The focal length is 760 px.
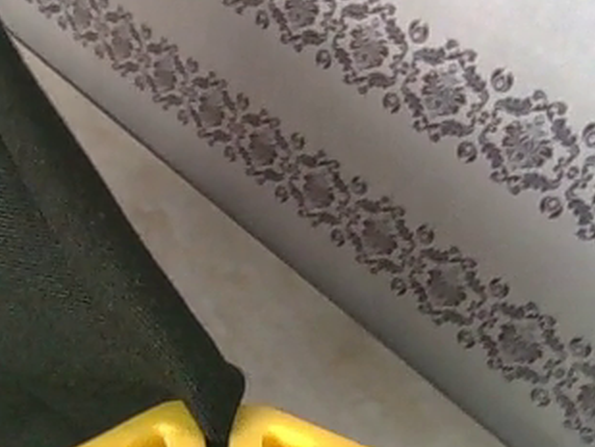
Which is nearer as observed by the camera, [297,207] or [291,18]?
[291,18]

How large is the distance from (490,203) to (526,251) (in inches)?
1.46

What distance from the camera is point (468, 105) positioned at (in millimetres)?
477

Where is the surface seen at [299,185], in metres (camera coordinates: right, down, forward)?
(0.001, -0.030, 0.607)

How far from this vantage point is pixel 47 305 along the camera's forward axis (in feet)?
0.399

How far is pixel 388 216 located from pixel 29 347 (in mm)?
448

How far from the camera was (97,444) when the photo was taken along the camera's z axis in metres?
0.080

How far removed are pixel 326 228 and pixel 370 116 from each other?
114 mm

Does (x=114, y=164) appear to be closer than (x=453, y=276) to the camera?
No

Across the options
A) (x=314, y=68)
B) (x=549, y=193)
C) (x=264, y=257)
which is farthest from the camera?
(x=264, y=257)

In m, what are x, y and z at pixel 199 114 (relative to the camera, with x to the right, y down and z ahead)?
(-0.085, -0.094, 0.649)

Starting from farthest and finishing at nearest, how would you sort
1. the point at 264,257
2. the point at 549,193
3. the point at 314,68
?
1. the point at 264,257
2. the point at 314,68
3. the point at 549,193

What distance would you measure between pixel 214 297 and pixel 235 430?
1.670ft

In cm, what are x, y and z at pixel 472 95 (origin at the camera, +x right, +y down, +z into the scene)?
(10.6, -7.9, 47.2)

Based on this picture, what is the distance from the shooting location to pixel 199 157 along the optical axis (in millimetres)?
674

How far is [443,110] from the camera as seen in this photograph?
49.1 cm

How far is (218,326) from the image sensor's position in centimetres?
57.2

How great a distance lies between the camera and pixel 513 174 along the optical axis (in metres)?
0.480

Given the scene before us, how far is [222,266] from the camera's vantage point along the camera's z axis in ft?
2.011

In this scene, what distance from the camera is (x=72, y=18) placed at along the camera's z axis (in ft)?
2.329

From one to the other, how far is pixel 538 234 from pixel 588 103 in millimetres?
94

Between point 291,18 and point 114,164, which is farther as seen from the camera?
point 114,164

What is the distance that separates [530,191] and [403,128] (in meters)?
0.091
